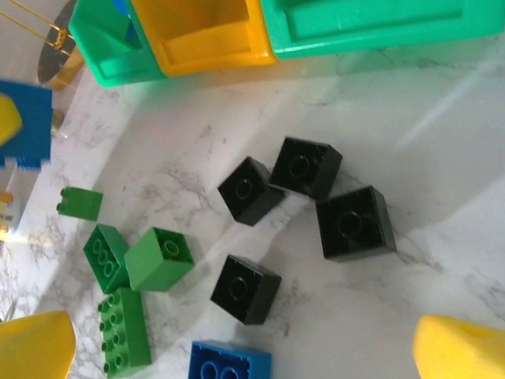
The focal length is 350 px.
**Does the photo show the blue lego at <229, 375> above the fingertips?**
no

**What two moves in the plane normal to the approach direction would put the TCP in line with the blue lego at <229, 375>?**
left: 0 inches, then down: 4 inches

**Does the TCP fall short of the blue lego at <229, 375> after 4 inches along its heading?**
no

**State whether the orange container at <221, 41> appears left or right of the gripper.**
left

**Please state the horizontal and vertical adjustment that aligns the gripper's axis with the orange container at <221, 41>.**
left: 1 inch, then up: 3 inches

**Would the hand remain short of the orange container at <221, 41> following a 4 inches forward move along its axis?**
yes

